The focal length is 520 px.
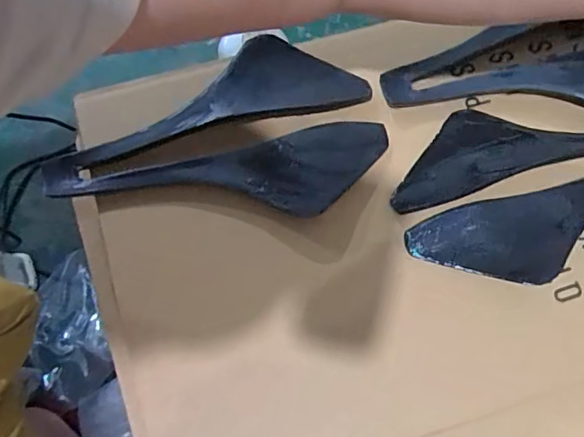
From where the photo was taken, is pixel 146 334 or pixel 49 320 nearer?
pixel 146 334

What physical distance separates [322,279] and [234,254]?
6.2cm

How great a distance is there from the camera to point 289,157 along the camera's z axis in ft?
1.165

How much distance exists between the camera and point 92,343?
0.667 m

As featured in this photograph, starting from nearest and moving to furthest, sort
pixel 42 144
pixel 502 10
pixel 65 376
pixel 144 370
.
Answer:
1. pixel 502 10
2. pixel 144 370
3. pixel 65 376
4. pixel 42 144

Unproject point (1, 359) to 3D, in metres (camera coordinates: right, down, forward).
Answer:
(-0.220, 0.107, 0.390)

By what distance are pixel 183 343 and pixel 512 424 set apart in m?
0.216

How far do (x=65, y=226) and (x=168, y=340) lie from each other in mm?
516

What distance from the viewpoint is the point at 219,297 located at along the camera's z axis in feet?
1.127

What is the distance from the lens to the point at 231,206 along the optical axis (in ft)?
1.184

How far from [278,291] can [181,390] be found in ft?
0.286

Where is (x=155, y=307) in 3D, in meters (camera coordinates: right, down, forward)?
(-0.090, 0.058, 0.339)

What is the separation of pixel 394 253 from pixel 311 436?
130mm

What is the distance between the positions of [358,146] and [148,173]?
14.9cm

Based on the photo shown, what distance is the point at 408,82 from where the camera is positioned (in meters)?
0.385

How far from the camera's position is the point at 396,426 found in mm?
321

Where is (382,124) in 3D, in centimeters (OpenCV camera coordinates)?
(6.7, -6.9, 38.1)

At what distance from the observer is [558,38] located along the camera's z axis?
416 mm

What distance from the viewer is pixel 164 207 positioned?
1.175ft

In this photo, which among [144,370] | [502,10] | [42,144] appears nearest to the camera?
[502,10]

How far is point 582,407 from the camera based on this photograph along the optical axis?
33.5cm

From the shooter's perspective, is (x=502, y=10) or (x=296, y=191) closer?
(x=502, y=10)
